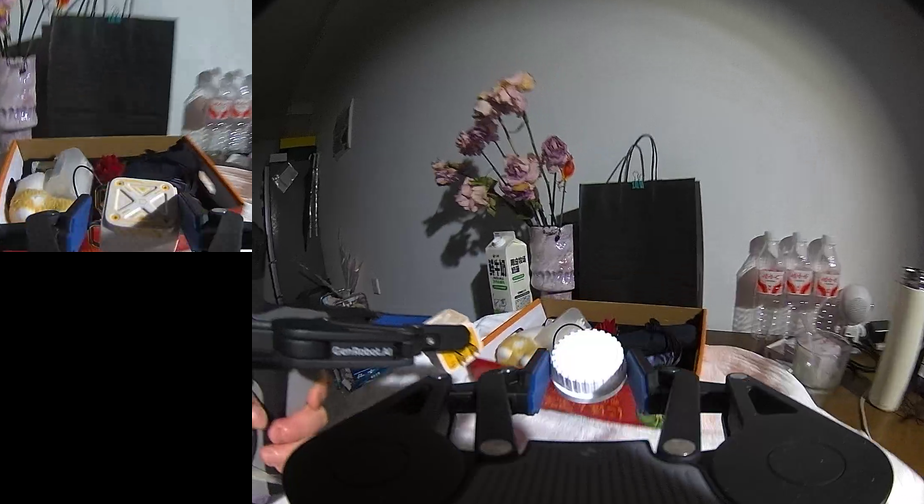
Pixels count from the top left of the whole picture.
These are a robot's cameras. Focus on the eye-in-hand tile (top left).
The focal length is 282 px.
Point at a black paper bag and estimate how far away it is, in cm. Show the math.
Pixel: (112, 78)
Edges: (44, 74), (171, 82)
Span in the image = √((171 - 44)² + (82 - 74)²) = 127 px
Real span ≈ 25.4 cm
Distance from the camera = focal length × real span / span in the image = 282 × 25.4 / 127 = 56.4 cm
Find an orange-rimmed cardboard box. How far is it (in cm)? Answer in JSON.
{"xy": [217, 175], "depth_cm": 42.0}
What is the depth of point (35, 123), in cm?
56.7
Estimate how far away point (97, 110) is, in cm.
56.6
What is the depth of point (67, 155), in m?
0.418
